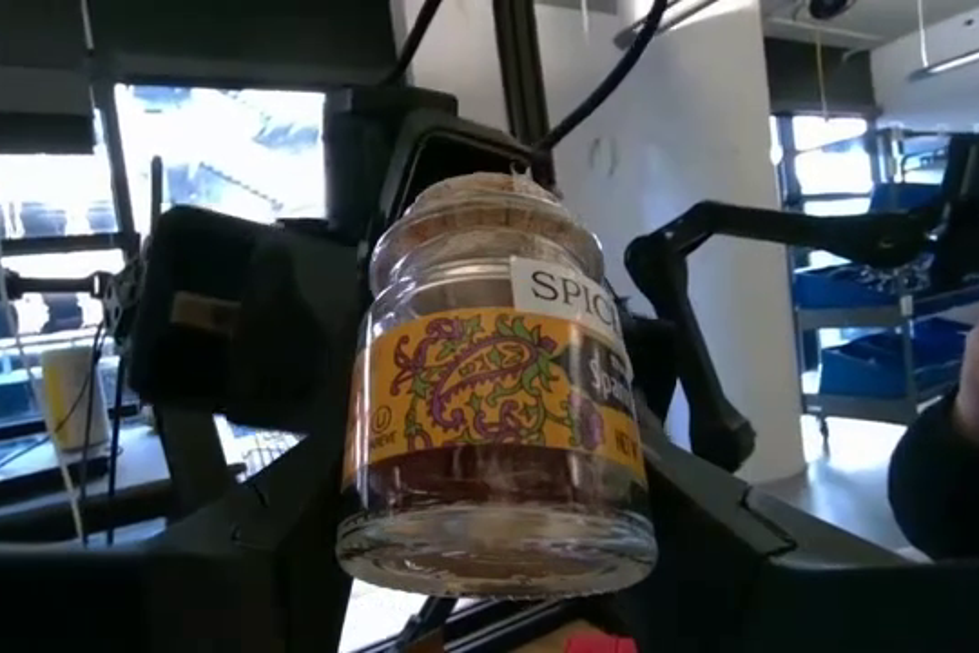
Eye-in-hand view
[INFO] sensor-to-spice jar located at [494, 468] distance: 6.8 cm
